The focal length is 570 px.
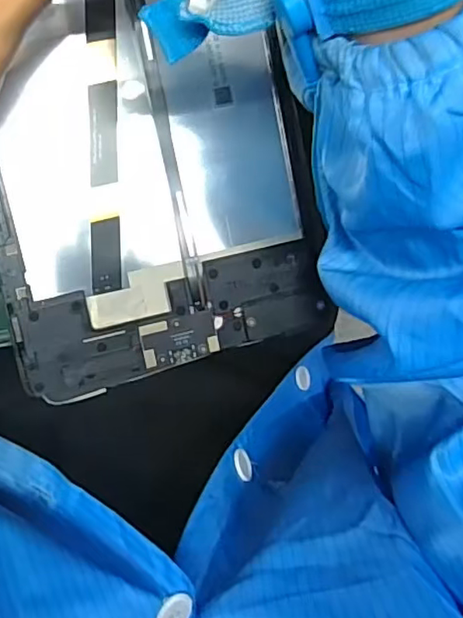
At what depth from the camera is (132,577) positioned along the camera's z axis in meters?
0.277

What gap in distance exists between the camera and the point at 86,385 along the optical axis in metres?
0.266

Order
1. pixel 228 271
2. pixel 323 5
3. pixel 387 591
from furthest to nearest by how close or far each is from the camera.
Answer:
1. pixel 228 271
2. pixel 387 591
3. pixel 323 5

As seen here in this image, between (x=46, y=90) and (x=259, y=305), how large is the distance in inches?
6.27

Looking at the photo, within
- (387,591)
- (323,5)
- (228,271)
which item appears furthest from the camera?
(228,271)

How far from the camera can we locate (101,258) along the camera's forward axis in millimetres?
258

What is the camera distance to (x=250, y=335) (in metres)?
0.282

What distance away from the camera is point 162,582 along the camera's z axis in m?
0.275

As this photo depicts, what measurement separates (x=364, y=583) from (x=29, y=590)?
147mm

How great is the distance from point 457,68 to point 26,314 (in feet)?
0.629

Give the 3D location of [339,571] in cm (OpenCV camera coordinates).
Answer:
(4.2, 10.7, 25.6)

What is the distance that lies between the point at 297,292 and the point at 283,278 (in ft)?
0.033

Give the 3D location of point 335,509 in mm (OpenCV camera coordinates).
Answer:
(47, 94, 292)

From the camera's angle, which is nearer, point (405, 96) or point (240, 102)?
point (405, 96)

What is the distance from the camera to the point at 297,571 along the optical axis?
0.260m

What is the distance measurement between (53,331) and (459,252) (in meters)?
0.172

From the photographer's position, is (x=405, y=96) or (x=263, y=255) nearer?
(x=405, y=96)

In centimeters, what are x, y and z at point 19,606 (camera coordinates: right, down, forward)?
(-9.6, 13.3, 25.6)

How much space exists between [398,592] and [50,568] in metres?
0.155

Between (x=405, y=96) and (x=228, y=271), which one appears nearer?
(x=405, y=96)

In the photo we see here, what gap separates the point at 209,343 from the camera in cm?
27.7

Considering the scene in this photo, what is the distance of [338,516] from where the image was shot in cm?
28.6

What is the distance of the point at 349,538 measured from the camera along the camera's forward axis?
0.892 ft
